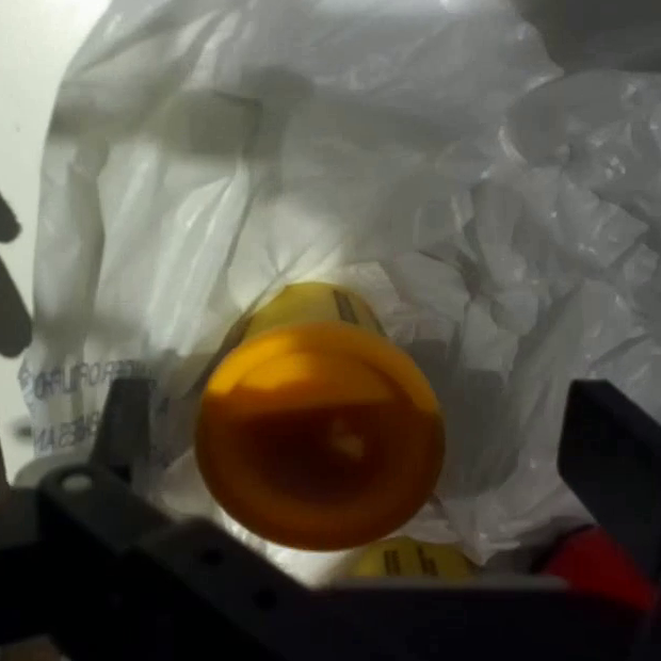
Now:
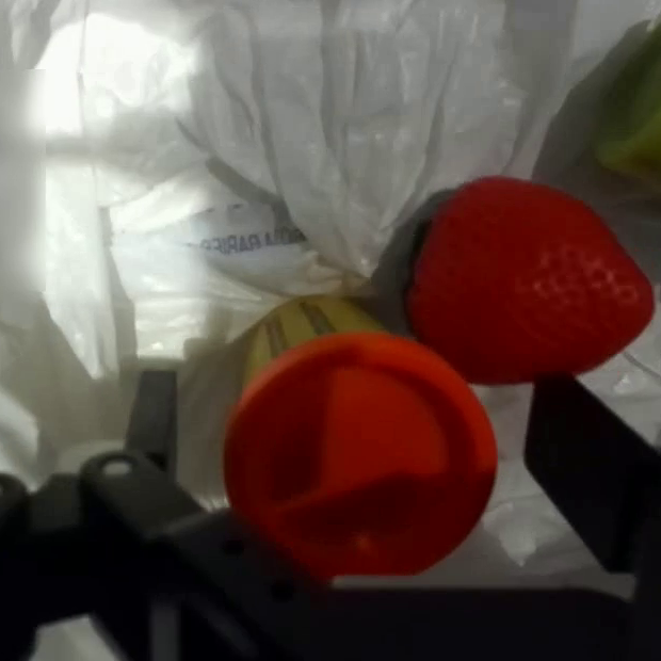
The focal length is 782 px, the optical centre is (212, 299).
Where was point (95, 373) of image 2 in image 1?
hidden
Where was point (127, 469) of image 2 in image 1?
on the gripper
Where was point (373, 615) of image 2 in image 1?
on the gripper
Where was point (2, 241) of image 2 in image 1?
hidden
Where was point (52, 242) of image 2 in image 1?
hidden
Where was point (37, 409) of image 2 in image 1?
hidden
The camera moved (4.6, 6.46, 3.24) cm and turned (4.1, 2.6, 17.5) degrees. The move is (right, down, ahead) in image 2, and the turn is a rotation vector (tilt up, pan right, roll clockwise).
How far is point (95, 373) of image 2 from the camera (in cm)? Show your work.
Match in image 1: hidden, so can't triangulate
Depth: about 17.8 cm
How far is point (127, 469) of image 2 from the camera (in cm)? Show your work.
Match in image 1: it moves with the camera, so can't triangulate
Depth: about 11.8 cm
